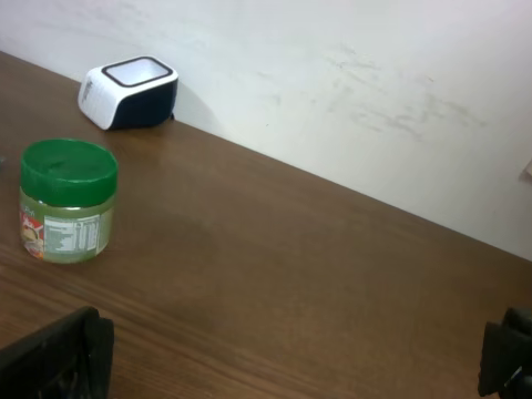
**Question:** Is more or less of the jar found on the photo's right half than on its left half? Return JSON.
**Answer:** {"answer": "less"}

**Question:** Relative to the jar, which way, left or right in the camera view, is the gripper's sideways misalignment? Return JSON.
**Answer:** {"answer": "right"}

